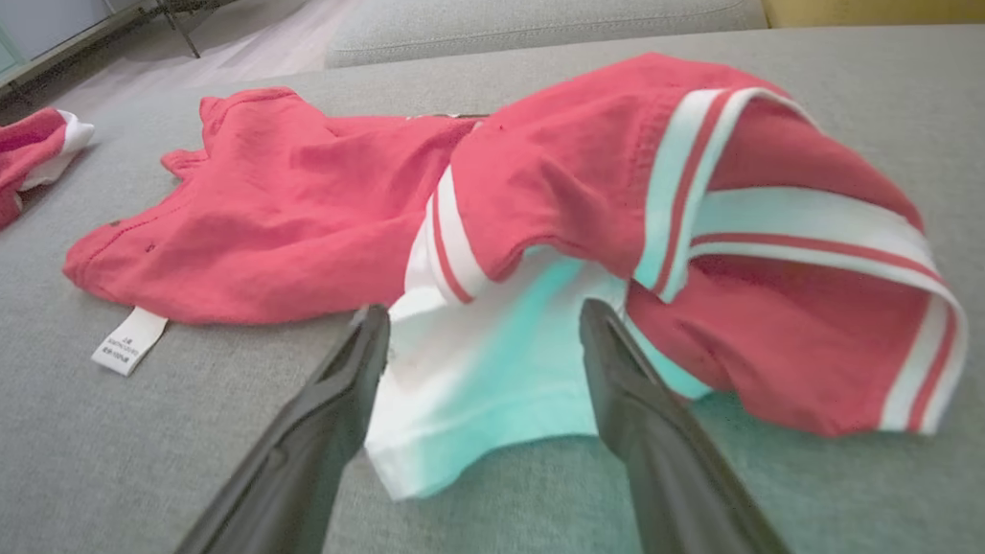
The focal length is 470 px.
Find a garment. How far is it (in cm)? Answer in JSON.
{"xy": [652, 191], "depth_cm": 13.1}
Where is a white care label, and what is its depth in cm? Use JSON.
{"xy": [128, 342], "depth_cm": 22.6}
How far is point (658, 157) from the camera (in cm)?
13.0
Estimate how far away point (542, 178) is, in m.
0.122
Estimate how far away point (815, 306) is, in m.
0.150
